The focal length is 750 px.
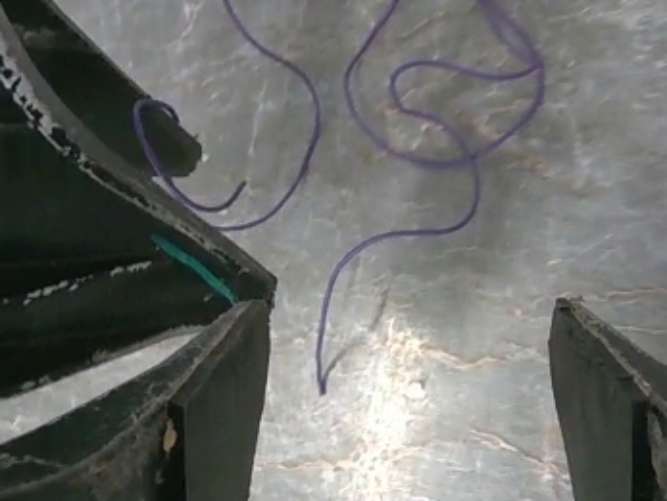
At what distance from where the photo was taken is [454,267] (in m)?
0.281

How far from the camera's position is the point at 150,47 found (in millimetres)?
350

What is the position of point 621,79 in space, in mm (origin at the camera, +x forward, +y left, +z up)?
(258, -103, 61)

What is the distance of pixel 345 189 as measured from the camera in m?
0.303

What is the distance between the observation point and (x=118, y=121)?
0.822 feet

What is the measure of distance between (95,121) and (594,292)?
17.7 cm

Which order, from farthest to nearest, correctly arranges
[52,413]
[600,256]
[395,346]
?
[52,413] > [395,346] > [600,256]

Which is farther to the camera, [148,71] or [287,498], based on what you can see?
[148,71]

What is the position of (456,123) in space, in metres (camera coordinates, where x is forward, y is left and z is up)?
(0.284, -0.047, 0.049)

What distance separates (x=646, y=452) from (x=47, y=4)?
0.683 feet

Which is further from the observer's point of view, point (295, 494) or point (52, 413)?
point (52, 413)

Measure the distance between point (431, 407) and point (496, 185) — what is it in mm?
87

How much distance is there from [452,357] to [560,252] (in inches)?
2.21

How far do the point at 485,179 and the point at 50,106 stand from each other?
6.71 inches

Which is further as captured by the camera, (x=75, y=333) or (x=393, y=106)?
(x=393, y=106)

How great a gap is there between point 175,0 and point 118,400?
0.281m

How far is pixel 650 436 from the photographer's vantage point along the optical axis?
8.5cm

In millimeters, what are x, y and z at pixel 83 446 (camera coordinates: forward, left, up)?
(86, 27, -21)

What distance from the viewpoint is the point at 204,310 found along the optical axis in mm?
195

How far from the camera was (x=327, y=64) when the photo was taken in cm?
31.0

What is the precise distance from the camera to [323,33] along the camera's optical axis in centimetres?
31.2

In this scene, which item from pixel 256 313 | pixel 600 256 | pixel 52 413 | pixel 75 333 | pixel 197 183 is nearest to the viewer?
pixel 256 313

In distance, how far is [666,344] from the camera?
9.71 inches
